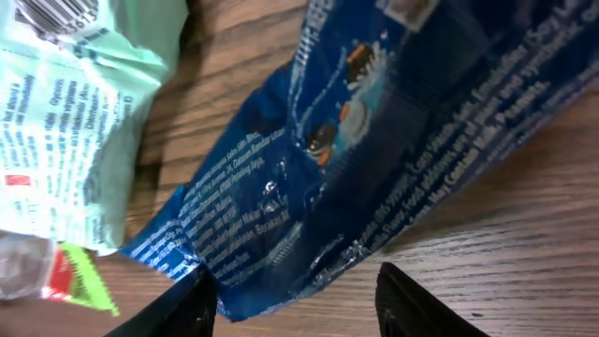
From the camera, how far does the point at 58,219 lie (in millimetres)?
95

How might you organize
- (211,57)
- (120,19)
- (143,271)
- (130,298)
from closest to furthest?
(120,19) → (211,57) → (143,271) → (130,298)

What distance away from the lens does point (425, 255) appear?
0.328 feet

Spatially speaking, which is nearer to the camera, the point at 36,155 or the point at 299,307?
the point at 36,155

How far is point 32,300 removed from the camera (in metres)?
0.239

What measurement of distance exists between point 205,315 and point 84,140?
0.182 ft

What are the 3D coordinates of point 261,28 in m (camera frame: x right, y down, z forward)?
(-0.009, -0.037, 0.080)

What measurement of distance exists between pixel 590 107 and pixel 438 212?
0.140 feet

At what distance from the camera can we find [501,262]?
93 millimetres

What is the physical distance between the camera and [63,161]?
3.05 inches

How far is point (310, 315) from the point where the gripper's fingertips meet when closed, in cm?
5.1

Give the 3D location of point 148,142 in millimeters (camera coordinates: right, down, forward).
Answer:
(-56, -9, 113)

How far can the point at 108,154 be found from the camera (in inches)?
3.24

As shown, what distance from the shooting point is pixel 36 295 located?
144 millimetres

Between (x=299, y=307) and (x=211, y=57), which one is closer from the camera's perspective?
(x=211, y=57)

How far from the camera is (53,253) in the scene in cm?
14.4

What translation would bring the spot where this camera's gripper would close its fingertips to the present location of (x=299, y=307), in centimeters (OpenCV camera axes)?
(0.1, 2.8, 4.0)

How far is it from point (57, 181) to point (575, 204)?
0.137m

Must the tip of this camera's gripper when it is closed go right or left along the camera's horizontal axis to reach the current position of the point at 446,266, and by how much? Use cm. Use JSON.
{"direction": "right", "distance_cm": 5.0}

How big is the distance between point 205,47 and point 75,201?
0.059 m

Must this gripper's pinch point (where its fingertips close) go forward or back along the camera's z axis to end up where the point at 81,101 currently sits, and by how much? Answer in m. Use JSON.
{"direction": "back", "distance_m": 0.024}

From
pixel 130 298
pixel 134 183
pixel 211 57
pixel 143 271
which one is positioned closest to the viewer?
pixel 211 57

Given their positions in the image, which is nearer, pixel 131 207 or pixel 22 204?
pixel 22 204

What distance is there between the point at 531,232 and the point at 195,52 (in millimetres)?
110

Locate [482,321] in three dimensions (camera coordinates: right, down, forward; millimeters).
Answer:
(66, 55, 106)

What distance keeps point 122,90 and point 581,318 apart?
0.484 ft

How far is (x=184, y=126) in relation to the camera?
0.342 feet
